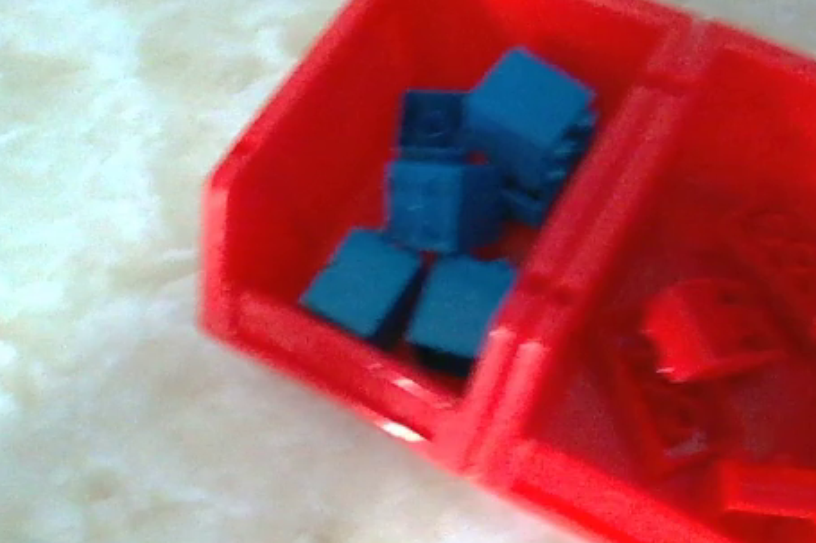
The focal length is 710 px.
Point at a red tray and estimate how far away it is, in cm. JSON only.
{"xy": [327, 370], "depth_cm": 26.0}
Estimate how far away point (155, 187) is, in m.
0.332
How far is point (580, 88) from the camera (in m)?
0.270
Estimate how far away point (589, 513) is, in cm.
23.7
